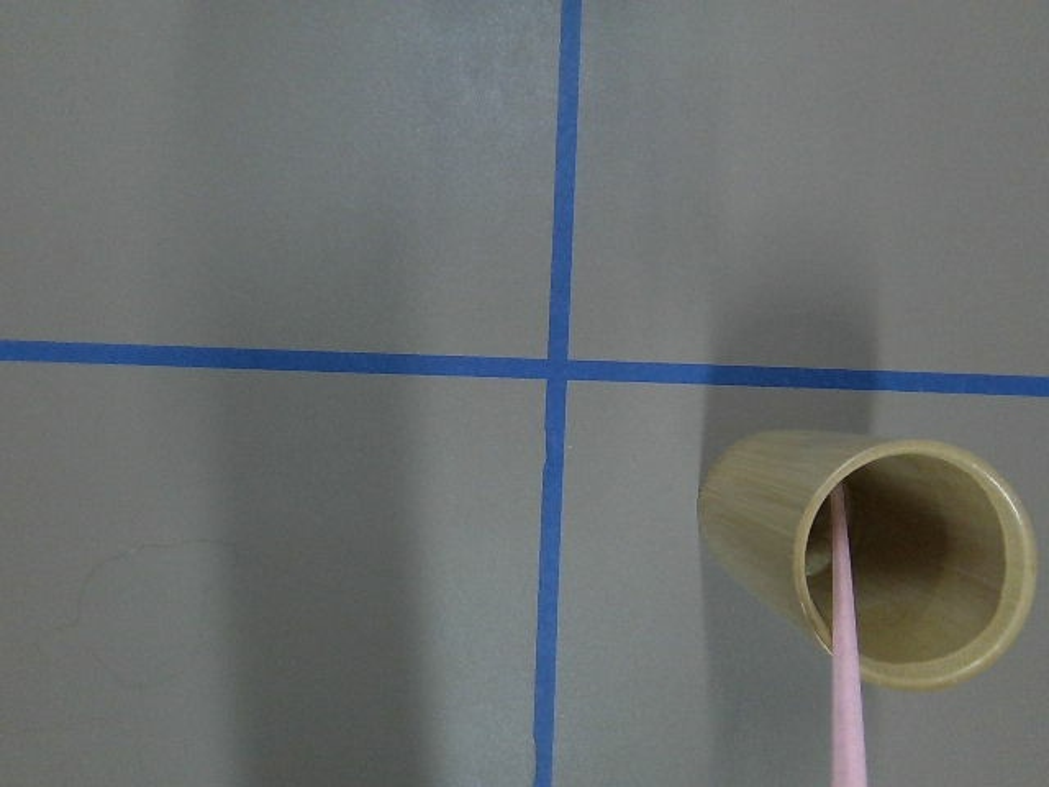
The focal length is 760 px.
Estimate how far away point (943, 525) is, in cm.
29.0
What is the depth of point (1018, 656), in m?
0.38
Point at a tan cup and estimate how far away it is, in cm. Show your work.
Position in the image: (941, 540)
Edge pixels: (749, 437), (1013, 637)
Size in pixels = √((1013 − 749)² + (637 − 437)²) = 331 px
Physical size ≈ 13.2 cm
Distance from the camera = focal length × physical size / size in pixels = 760 × 13.2 / 331 = 30.3 cm
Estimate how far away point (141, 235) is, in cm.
36.8
